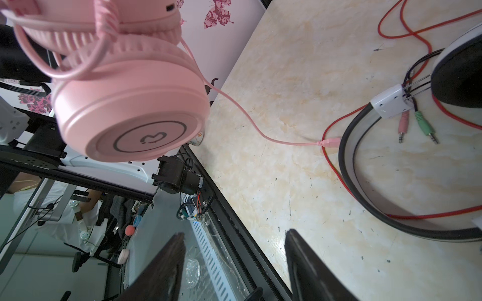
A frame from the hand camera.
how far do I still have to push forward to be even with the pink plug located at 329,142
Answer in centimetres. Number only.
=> 20.7
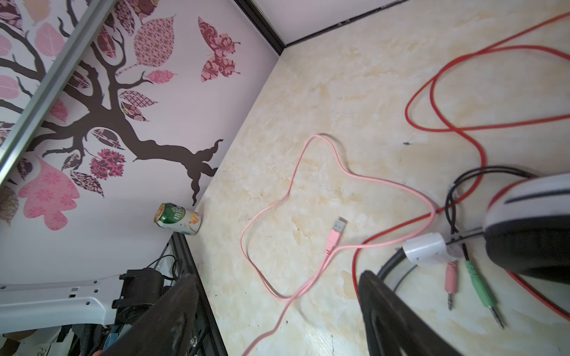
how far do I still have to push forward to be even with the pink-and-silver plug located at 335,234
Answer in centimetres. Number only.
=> 15.9
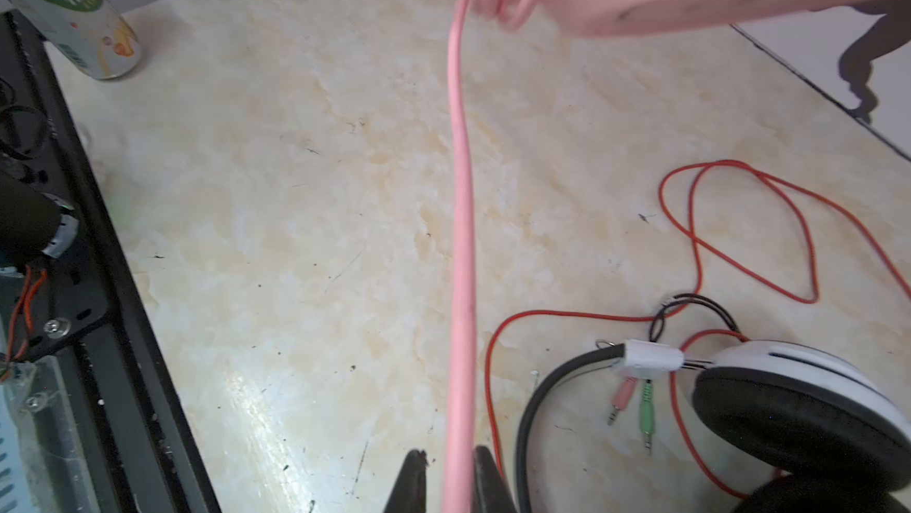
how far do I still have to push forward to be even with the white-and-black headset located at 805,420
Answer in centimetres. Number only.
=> 7.0
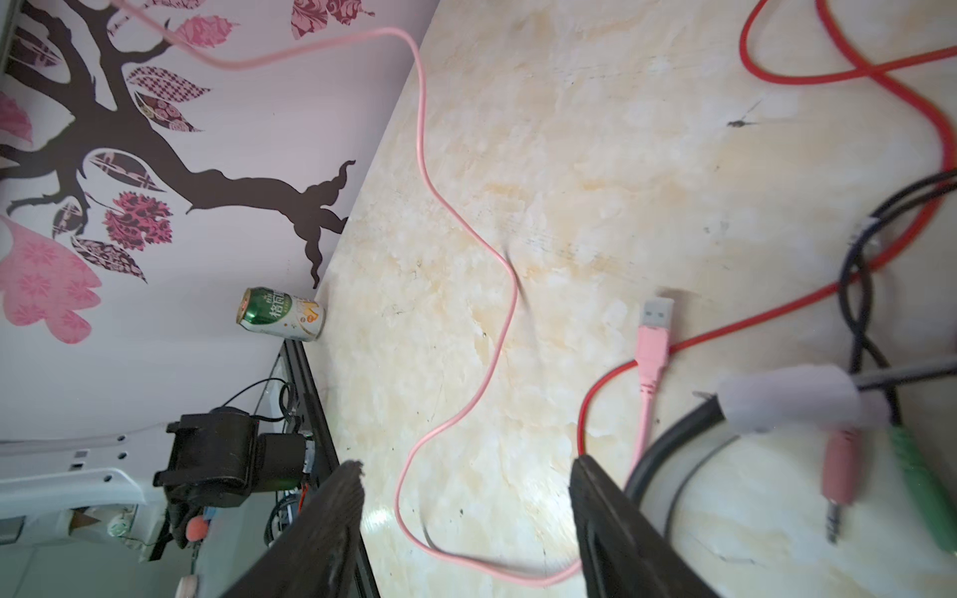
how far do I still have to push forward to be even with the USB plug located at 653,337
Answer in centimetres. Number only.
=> 8.6
